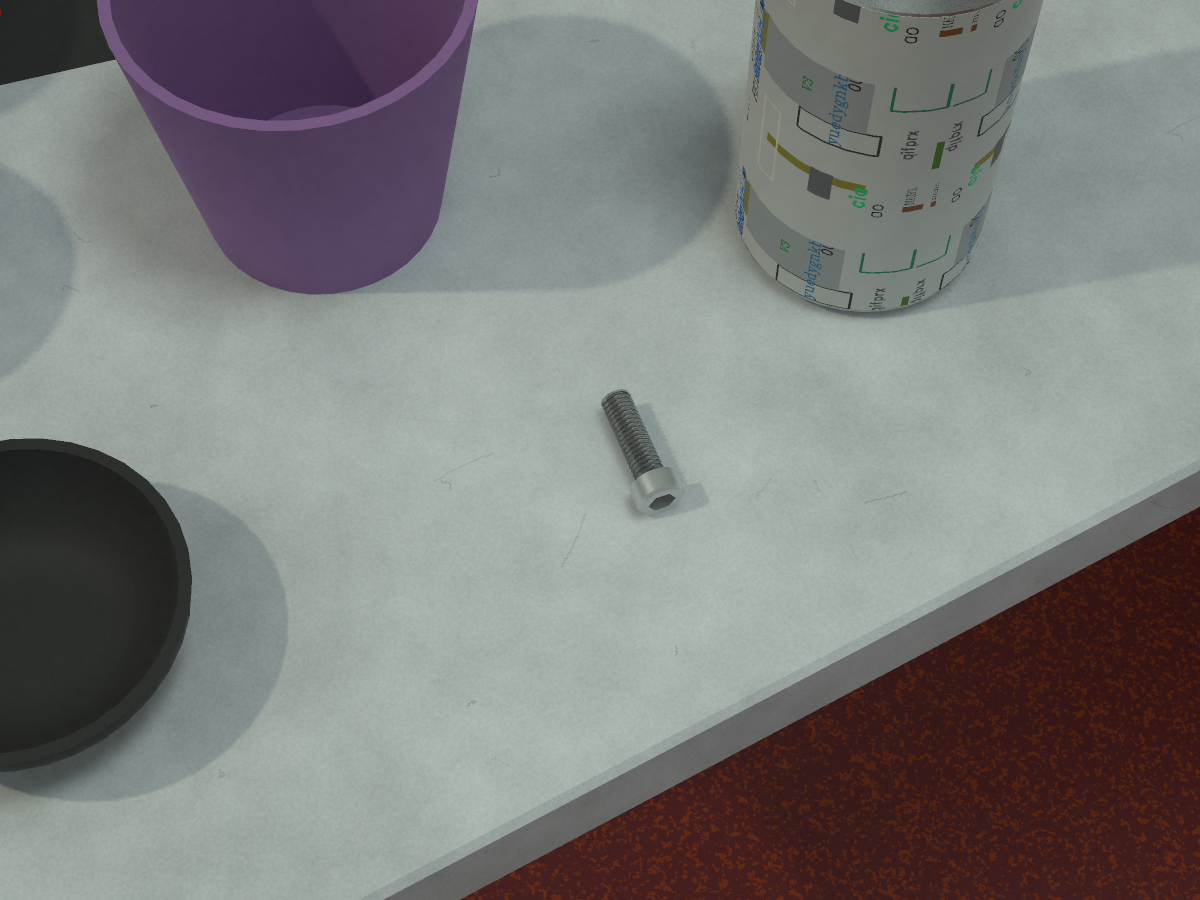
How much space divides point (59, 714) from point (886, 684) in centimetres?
86.7

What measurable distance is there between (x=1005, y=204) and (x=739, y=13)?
0.318ft

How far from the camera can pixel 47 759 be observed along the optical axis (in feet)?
1.59

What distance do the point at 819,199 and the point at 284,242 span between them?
13.3cm

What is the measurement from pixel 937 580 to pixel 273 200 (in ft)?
0.61

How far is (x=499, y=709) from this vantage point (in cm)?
51.7

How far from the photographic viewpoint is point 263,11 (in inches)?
22.65

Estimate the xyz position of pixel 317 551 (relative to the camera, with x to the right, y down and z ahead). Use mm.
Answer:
(-69, 25, 538)

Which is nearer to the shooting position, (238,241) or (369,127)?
(369,127)

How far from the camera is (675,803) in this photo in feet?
4.21

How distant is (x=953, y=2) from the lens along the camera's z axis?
47.2cm

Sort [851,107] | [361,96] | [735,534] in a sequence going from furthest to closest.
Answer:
[361,96] → [735,534] → [851,107]

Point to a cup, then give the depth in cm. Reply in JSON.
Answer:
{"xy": [310, 173], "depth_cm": 51.6}

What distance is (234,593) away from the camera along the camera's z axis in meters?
0.53

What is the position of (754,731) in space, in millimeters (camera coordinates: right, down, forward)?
(38, 69, 536)

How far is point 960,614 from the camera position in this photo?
1.795 feet

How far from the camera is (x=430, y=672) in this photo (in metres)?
0.52

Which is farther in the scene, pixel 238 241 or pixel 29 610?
pixel 238 241
